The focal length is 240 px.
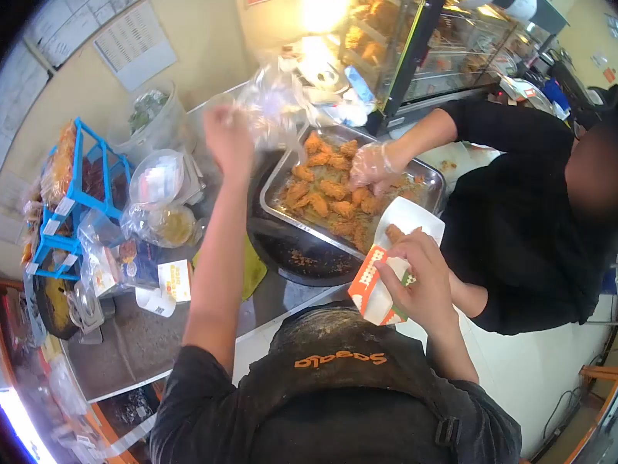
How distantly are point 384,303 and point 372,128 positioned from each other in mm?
532

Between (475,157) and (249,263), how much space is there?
31.86 inches

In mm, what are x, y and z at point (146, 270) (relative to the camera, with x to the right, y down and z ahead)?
(-460, 106, 550)

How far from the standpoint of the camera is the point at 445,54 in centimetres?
52.0

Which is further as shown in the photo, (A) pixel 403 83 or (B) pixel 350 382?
(A) pixel 403 83

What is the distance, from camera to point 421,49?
348mm

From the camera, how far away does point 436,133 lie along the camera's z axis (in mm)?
427

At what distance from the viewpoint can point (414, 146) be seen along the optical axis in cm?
43.4

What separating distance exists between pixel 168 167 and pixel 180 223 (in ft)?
0.623

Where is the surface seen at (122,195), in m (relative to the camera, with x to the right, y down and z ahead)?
(-0.675, -0.130, 0.653)

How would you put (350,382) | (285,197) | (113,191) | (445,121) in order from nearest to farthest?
1. (350,382)
2. (445,121)
3. (285,197)
4. (113,191)

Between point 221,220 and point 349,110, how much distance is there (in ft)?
1.463

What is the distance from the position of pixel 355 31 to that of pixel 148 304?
0.976m

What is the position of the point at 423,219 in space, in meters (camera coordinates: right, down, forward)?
(0.232, -0.026, 0.443)

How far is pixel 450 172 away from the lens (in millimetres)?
666

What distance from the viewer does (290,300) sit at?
1.967ft

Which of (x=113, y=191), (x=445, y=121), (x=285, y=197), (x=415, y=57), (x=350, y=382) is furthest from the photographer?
(x=113, y=191)

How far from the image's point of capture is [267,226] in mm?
530

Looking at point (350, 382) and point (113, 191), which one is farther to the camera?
point (113, 191)

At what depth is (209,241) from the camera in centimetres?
33.4

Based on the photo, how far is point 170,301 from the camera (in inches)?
21.21

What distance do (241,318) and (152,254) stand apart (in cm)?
32.0
